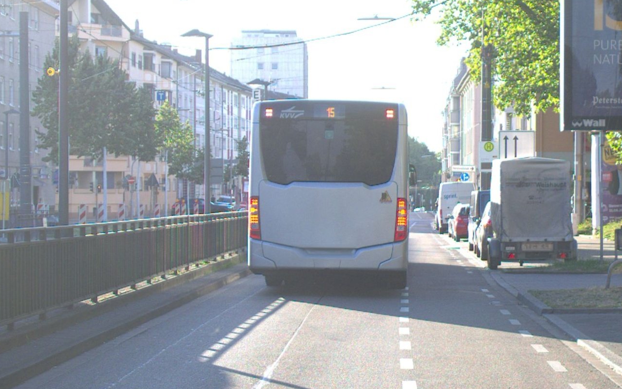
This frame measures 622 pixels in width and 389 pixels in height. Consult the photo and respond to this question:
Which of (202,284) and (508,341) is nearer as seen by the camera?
(508,341)

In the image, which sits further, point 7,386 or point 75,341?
point 75,341

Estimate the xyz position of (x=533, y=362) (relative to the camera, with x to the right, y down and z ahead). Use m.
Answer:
(2.13, 1.60, 15.83)

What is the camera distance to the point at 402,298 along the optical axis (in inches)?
1022

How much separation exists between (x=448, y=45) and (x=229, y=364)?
57.6m

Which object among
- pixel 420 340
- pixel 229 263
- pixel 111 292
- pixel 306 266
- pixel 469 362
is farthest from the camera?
pixel 229 263

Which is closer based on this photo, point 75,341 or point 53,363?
point 53,363

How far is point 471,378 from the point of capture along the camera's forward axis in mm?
14467

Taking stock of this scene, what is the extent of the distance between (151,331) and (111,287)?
1265mm

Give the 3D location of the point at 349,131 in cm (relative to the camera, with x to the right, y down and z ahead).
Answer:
(59, -97, 2550)

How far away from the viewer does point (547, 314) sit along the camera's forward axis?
2299 centimetres

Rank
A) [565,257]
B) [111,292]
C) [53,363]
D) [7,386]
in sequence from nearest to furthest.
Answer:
[7,386] < [53,363] < [111,292] < [565,257]

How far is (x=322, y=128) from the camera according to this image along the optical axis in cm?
2555

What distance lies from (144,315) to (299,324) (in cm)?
185

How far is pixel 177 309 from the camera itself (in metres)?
21.5

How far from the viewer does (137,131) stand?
7928 centimetres

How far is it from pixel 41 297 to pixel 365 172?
32.7ft

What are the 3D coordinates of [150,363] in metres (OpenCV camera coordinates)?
(-1.47, 1.54, 15.20)

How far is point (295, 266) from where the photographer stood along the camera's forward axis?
2552 cm

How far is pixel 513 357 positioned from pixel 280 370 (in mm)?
2771

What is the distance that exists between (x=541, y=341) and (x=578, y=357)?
6.50 ft

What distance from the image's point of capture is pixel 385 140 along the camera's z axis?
25.5 meters

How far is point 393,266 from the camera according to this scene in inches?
1000
